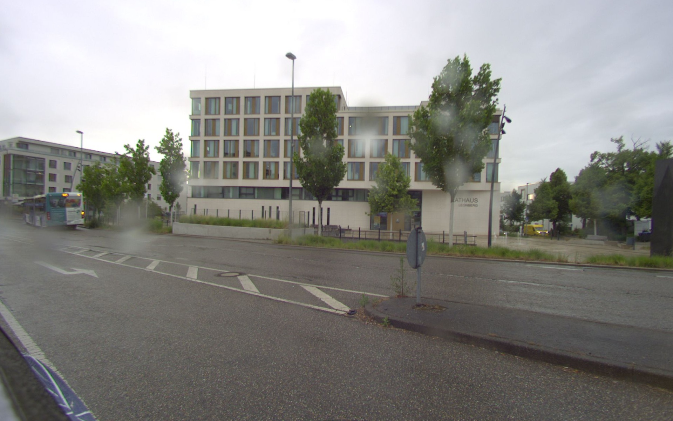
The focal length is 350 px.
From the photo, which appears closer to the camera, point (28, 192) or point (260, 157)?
point (260, 157)

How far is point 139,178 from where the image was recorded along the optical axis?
95.2 feet

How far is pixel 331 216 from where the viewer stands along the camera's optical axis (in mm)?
53050

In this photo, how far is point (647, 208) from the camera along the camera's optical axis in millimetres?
25613

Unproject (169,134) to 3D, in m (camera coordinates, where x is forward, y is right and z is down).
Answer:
(25.69, -11.90, -5.34)

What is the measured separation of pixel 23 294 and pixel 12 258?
8.02 meters

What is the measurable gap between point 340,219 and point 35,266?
43876 mm

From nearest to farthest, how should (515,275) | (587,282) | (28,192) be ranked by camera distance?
(587,282)
(515,275)
(28,192)

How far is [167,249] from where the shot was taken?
602 inches

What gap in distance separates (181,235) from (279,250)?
37.0 feet

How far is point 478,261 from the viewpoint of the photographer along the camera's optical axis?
11801 mm

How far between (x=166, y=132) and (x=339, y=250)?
1801 cm

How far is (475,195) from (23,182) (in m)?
91.4

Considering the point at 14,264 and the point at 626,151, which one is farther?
the point at 626,151

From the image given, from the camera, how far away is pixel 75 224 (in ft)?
95.5

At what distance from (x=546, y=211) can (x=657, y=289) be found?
43085 millimetres

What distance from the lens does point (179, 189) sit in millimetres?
26404

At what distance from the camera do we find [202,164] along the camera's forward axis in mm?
54957

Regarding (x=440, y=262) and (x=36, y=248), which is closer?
(x=440, y=262)

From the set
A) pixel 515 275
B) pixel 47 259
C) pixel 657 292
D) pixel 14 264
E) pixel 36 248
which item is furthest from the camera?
pixel 36 248

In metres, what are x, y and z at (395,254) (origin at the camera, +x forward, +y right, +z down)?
(13.53, 2.50, 1.68)

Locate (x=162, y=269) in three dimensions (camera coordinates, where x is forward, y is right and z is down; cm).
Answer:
(961, -464, 162)

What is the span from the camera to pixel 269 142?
5366 cm
